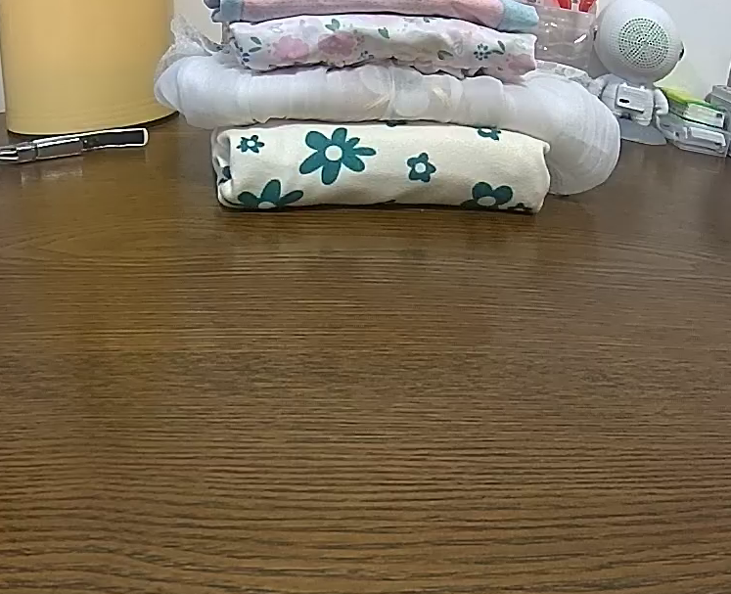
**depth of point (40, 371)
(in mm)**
228 mm.

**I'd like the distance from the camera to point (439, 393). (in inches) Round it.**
9 in.

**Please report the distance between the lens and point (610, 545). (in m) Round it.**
0.18 m.

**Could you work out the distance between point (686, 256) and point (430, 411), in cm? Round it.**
22 cm.

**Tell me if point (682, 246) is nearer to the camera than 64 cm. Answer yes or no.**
Yes.

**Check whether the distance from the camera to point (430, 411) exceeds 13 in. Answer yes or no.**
No.

